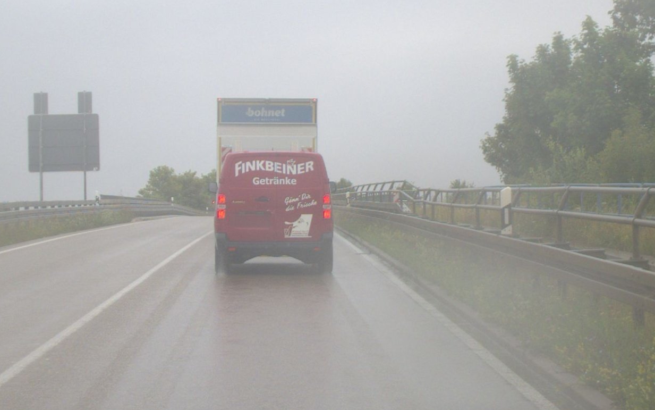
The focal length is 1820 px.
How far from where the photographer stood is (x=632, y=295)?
14.1m

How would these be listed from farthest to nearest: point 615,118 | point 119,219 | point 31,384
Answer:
point 119,219 > point 615,118 > point 31,384

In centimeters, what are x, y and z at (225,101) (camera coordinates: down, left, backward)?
(-256, 255, -4532)

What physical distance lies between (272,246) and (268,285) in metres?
2.50

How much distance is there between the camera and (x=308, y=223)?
2732 centimetres

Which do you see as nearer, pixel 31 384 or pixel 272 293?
pixel 31 384

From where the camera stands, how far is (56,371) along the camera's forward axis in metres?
13.9

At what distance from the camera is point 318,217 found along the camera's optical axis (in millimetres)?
27349

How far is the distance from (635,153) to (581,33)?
18.0 meters

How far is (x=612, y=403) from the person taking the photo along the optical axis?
11.6m

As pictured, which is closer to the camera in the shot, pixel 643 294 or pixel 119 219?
pixel 643 294

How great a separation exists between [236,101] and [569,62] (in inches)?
784

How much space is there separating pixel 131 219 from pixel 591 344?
2157 inches

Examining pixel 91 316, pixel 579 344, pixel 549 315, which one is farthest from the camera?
pixel 91 316

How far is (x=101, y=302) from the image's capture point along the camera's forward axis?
69.3 feet

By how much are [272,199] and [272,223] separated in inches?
13.9

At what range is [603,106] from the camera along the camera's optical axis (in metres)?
50.2

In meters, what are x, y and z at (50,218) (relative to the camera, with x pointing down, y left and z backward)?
(0.38, 7.71, -50.56)

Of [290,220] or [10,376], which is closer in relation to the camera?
[10,376]

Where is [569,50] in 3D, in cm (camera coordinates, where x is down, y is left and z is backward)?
(-523, -826, -6245)

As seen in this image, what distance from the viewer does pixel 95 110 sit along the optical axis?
76.7 meters

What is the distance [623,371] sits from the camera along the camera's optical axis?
37.8 feet

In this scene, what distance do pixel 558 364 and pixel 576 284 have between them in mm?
5409
